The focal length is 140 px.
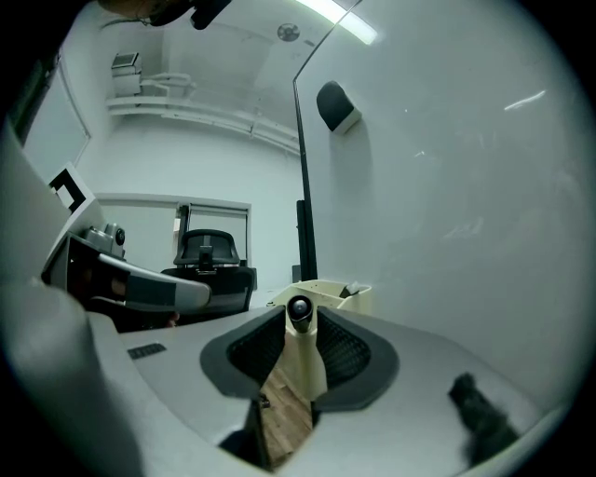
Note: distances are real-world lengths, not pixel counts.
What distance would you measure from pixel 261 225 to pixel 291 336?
1.769 m

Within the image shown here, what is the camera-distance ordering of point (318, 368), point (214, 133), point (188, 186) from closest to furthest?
point (318, 368), point (188, 186), point (214, 133)

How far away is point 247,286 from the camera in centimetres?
79.4

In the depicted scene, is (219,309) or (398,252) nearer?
(398,252)

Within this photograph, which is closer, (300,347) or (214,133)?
(300,347)

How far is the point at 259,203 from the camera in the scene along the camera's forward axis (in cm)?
182.0

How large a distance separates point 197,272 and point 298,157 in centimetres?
242.1

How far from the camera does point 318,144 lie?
252mm

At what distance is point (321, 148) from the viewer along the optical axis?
9.61 inches

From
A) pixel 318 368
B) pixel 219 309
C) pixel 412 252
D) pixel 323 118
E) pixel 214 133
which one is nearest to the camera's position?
pixel 318 368

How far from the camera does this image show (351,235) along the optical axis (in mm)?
188

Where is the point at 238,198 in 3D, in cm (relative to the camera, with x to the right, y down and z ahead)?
(-77.1, -50.4, 166.9)

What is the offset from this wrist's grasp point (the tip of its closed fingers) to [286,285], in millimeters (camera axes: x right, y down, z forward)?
(-172, 582, 1734)

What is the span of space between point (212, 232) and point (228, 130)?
193.3cm

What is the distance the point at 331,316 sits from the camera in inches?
3.41

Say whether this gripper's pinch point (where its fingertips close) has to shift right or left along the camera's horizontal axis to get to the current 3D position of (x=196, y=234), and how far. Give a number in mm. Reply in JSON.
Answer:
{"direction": "left", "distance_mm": 541}

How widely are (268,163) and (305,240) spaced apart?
2.108m

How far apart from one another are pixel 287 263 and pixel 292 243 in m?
0.293

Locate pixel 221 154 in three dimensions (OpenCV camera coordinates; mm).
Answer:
(-1054, -1136, 1582)

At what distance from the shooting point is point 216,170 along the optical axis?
5.041 ft

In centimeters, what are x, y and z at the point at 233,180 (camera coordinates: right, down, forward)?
(-86.0, -75.7, 165.0)

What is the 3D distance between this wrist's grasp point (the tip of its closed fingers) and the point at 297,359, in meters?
0.060

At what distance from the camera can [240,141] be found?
175.1 cm

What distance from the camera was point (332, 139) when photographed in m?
0.216

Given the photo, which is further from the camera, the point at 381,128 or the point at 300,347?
the point at 381,128

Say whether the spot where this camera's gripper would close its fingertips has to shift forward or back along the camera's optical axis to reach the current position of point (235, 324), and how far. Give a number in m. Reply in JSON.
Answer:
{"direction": "back", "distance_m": 0.039}

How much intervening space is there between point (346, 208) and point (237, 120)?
2183mm
